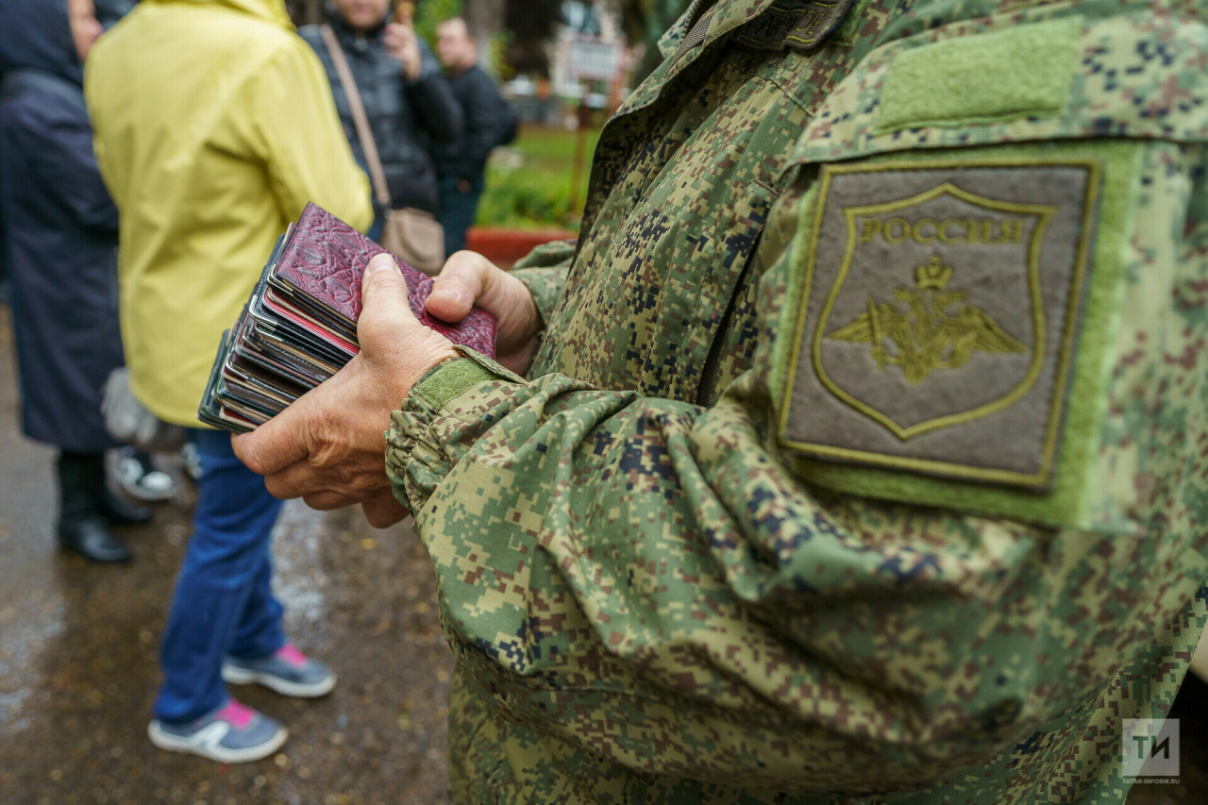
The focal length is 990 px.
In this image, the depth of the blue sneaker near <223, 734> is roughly 180 centimeters.
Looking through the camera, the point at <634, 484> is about 81 centimeters away.
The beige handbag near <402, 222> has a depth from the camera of 236 centimeters.
